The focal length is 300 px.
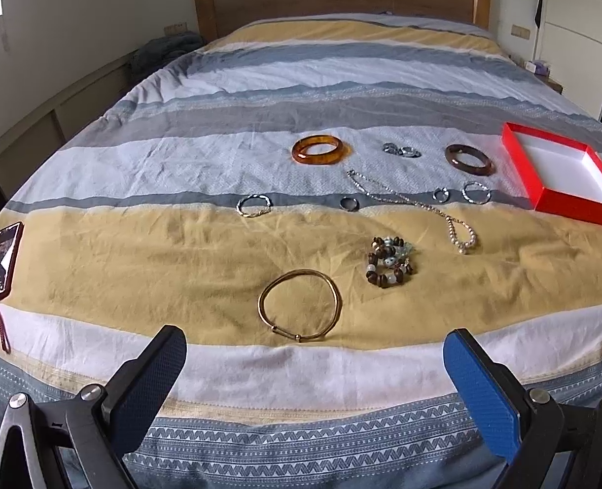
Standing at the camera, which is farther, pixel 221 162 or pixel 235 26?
pixel 235 26

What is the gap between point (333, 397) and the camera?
204mm

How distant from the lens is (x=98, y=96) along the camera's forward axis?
1.275 meters

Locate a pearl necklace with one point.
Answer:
(450,225)

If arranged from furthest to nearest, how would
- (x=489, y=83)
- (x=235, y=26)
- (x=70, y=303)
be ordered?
(x=235, y=26), (x=489, y=83), (x=70, y=303)

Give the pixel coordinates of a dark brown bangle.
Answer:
(469, 159)

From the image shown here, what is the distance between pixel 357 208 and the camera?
34.2cm

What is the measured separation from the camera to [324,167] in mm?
396

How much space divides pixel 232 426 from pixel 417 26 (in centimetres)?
175.2

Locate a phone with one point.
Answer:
[1, 263]

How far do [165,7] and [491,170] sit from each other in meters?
2.137

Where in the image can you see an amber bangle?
(321, 151)

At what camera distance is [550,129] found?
0.487 meters

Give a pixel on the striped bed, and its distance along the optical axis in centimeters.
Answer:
(160, 251), 30.4 centimeters

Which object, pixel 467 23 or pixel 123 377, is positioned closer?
pixel 123 377

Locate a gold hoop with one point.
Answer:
(300, 311)

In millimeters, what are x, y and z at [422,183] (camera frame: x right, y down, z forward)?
(154, -77, 358)

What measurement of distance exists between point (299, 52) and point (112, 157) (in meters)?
0.862

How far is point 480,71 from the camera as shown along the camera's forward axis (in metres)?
0.831

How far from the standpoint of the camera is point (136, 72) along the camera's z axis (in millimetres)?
1461

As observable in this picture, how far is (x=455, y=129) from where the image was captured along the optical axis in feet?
1.509

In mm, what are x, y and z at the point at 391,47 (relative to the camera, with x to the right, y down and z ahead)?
(366, -818, 1028)

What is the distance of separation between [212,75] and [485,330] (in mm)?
1009
